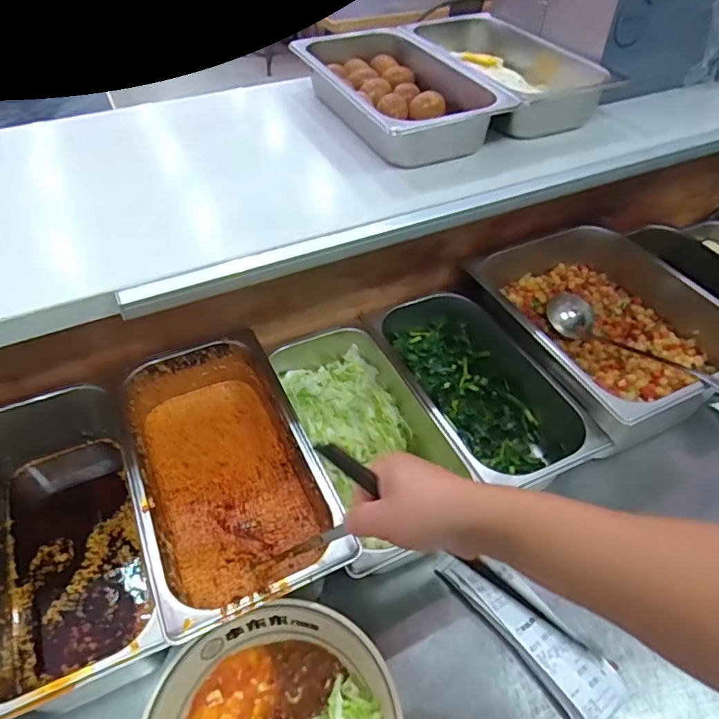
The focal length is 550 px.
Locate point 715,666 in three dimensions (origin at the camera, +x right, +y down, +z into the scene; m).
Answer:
(0.190, 0.164, 0.292)

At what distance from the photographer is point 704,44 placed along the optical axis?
0.707 metres

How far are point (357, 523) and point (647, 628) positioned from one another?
0.642 feet

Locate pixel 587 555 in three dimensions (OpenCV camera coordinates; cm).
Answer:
(13.1, 11.2, 31.3)

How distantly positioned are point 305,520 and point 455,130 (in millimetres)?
453

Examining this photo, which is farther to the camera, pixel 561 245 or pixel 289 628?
pixel 561 245

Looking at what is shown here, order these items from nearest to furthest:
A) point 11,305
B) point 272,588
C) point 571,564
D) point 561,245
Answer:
point 571,564 < point 272,588 < point 561,245 < point 11,305

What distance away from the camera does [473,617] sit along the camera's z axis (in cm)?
58.4

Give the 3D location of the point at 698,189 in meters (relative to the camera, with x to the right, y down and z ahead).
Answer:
(0.572, -0.287, 0.919)

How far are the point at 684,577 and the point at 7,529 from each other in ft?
2.062

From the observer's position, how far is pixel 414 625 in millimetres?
590

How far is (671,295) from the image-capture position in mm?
765

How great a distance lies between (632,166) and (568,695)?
590mm

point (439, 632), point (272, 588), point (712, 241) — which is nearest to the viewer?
point (272, 588)

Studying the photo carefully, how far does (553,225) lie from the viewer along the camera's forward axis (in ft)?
2.666

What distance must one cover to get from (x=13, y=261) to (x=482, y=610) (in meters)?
2.175

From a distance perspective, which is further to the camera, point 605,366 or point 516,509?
point 605,366

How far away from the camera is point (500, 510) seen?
0.347 metres

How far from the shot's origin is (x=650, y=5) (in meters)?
0.649

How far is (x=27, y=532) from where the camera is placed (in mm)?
605

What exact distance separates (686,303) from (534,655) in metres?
0.506

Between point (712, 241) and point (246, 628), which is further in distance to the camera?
point (712, 241)

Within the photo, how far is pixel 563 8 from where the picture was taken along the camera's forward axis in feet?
2.322
